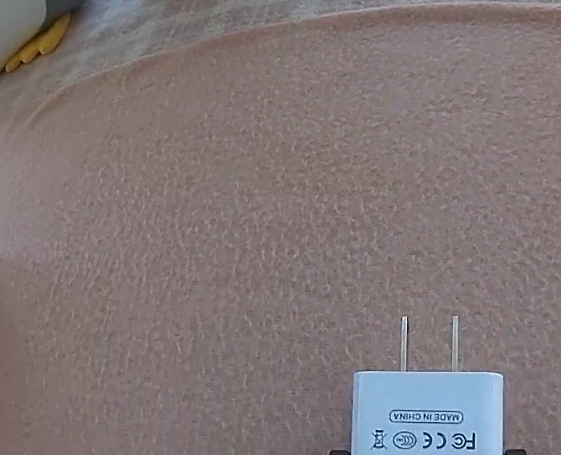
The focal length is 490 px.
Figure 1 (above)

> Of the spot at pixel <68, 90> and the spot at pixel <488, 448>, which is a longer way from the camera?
The spot at pixel <68, 90> is further away.
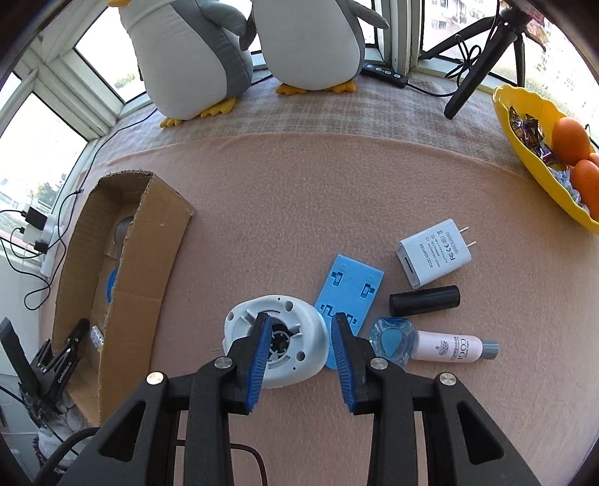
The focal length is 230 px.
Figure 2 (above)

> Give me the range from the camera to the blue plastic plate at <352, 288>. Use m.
0.157 m from the camera.
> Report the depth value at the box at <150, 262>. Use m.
Approximately 0.168 m.
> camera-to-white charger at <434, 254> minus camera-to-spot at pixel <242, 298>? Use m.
Looks like -0.044 m.
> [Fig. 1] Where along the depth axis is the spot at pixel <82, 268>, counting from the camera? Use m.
Its depth is about 0.188 m.
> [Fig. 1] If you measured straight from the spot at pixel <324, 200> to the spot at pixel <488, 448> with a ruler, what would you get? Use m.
The distance is about 0.095 m.
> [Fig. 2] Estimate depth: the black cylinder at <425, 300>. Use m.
About 0.137 m from the camera.
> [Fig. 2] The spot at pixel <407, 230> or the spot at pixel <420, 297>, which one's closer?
It looks like the spot at pixel <420, 297> is nearer.
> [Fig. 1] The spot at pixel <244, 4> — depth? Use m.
Maybe 0.247 m.
